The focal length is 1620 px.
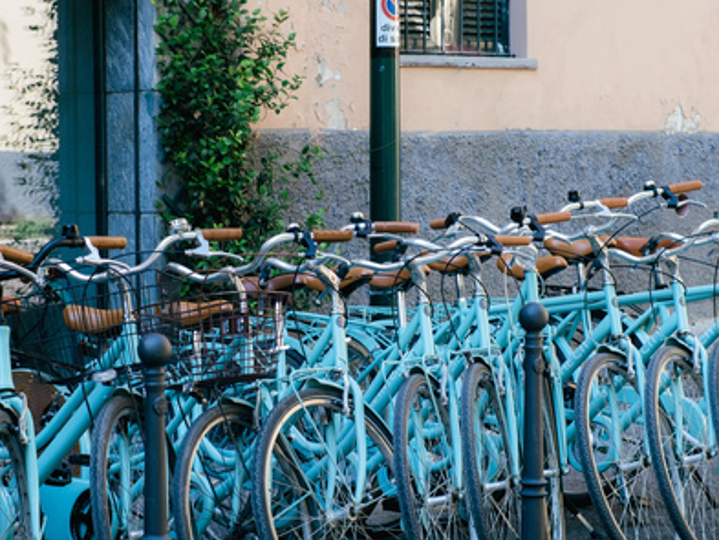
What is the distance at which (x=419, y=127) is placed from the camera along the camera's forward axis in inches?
390

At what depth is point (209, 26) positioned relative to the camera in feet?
28.2

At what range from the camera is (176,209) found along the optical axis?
8.65 meters

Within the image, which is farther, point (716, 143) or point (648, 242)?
point (716, 143)

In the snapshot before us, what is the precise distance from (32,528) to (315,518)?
2.89ft

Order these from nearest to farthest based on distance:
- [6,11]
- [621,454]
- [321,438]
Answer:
[321,438]
[621,454]
[6,11]

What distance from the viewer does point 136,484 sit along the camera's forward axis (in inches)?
184

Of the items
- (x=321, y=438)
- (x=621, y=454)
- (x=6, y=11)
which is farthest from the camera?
(x=6, y=11)

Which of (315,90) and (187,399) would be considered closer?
(187,399)

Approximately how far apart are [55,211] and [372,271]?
385 cm

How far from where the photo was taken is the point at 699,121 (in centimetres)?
1149

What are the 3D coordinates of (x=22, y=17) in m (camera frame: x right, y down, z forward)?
(-1.78, -1.34, 8.47)

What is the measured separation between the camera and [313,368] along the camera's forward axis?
4.78m

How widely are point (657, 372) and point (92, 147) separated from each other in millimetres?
4284

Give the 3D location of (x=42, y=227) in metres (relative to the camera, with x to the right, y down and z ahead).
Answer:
(-1.72, -0.23, 8.73)

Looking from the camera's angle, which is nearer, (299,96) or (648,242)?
(648,242)

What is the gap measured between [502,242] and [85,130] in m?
4.06

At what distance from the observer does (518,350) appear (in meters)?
5.68

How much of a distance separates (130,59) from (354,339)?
344cm

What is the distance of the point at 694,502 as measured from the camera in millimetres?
5751

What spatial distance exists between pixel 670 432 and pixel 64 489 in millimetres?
2086

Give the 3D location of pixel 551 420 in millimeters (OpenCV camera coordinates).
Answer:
(635, 497, 5396)

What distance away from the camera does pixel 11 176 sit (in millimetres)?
8561
